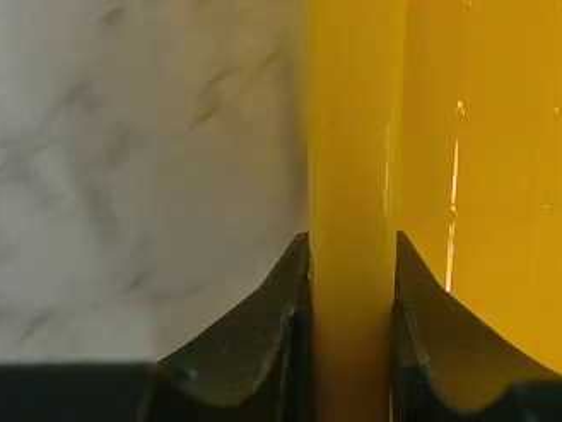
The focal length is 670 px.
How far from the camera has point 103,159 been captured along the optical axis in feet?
0.451

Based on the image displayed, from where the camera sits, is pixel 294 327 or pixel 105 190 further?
pixel 105 190

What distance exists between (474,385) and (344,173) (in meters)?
0.035

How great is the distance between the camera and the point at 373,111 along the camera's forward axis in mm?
91

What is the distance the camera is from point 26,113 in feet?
0.427

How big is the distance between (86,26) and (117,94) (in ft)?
0.046

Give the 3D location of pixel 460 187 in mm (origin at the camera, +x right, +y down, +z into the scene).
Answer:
(44, -6, 160)

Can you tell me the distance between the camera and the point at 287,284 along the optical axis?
0.110m

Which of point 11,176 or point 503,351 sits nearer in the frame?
point 503,351

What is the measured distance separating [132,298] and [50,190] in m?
0.029

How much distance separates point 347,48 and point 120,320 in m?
0.086

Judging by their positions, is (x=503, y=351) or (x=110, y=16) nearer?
(x=503, y=351)

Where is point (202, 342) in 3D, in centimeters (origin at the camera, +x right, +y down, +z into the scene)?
(-1.0, 1.7, 8.9)

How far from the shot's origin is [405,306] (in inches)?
3.88

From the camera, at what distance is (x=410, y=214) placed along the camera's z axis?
159 mm

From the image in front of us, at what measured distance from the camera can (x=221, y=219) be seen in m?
0.149

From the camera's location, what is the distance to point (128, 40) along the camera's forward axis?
13.2 centimetres

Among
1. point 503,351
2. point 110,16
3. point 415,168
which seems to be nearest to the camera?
point 503,351

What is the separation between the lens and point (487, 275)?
6.67 inches

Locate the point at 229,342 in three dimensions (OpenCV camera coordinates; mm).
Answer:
(-6, 17, 88)

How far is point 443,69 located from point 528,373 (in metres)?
0.091

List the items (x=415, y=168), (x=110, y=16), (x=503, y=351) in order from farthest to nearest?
1. (x=415, y=168)
2. (x=110, y=16)
3. (x=503, y=351)

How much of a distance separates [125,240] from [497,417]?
0.113 meters
